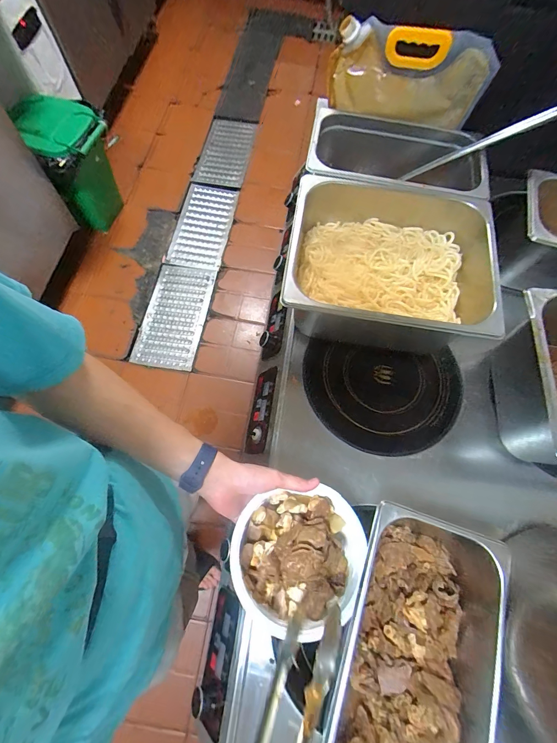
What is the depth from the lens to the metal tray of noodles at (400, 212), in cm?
56.5
